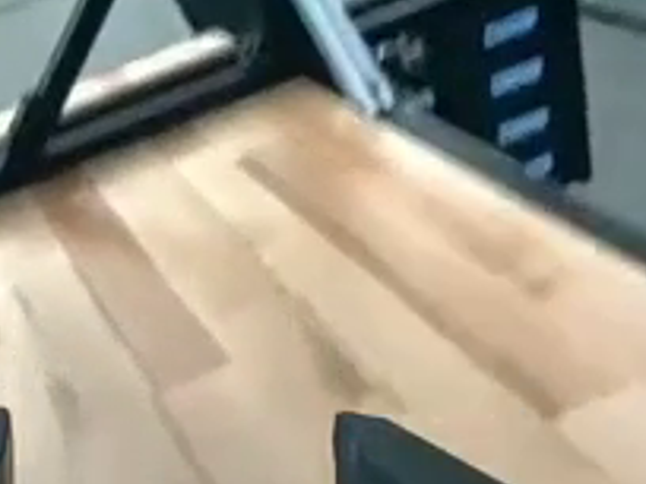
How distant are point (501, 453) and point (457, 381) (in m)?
0.050

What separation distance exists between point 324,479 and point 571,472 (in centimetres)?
9.2

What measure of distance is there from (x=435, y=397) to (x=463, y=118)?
0.462 metres

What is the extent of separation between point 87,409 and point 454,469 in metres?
0.419

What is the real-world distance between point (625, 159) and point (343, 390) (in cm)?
218.9

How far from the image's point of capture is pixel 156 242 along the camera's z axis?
0.624 m

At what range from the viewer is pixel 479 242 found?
55.4 centimetres

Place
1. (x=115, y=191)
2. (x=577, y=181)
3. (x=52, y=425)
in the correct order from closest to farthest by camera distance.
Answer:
(x=52, y=425) < (x=115, y=191) < (x=577, y=181)

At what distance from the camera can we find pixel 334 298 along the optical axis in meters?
0.535

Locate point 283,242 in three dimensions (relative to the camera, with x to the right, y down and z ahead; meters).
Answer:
(-0.025, 0.000, 0.594)

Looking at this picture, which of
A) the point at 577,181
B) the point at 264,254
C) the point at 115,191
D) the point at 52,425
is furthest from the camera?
the point at 577,181

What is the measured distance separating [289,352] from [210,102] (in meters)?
0.339

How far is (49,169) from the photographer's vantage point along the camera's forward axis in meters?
0.749

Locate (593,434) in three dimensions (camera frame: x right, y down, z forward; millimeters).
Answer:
(99, 74, 418)

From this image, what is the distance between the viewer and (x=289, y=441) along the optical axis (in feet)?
1.456

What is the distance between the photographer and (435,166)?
638mm

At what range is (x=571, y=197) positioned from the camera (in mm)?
574

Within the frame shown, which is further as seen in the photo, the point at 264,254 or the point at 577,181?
the point at 577,181

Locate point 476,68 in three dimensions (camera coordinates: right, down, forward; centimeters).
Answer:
(11.5, -13.8, 86.7)

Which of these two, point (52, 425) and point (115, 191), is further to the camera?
point (115, 191)

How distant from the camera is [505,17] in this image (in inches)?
33.98

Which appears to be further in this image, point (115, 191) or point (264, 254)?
point (115, 191)

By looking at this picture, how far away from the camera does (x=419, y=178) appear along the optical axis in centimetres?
62.7
